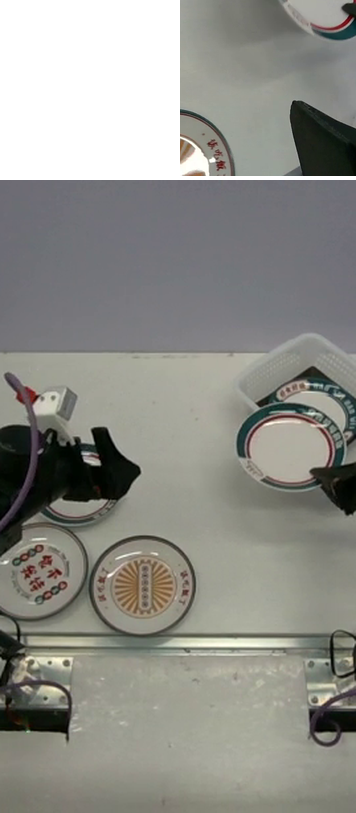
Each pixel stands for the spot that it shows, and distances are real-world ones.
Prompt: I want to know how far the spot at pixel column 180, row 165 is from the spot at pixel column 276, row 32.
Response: Just about 315 millimeters.

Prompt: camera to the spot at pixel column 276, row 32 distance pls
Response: Its depth is about 543 millimeters.

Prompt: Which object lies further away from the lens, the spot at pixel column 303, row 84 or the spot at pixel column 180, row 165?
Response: The spot at pixel column 303, row 84 is the more distant one.

